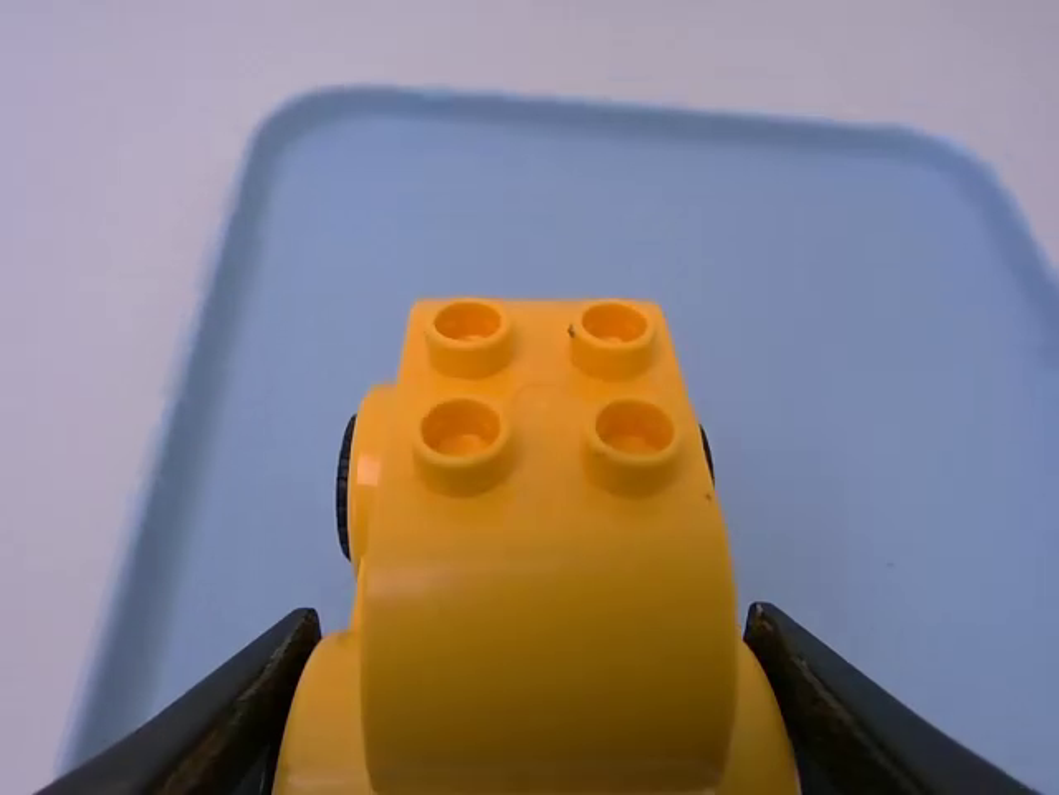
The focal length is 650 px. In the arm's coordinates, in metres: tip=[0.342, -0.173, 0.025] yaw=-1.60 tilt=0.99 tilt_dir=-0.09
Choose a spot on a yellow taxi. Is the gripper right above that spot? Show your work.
Yellow taxi: at (546, 580)
Spot straight below the gripper: (536, 643)
Gap right in the picture ~ -0.003 m
Gap up in the picture ~ -0.003 m
Picture right, in the arm's axes = (cos(yaw), sin(yaw)) = (cos(-1.60), sin(-1.60)) = (-0.029, -1.000)
Picture up, in the arm's axes = (-sin(yaw), cos(yaw)) = (1.000, -0.029)
Move = gap right * picture right + gap up * picture up = -0.003 * (-0.029, -1.000) + (-0.003) * (1.000, -0.029) = (-0.003, 0.003) m
New position = tip + move = (0.342, -0.173) + (-0.003, 0.003) = (0.339, -0.170) m
Length of the move = sqrt((-0.003)**2 + 0.003**2) = 0.004 m
Lined up (within 0.02 m)? 0.004 < 0.02, so yes
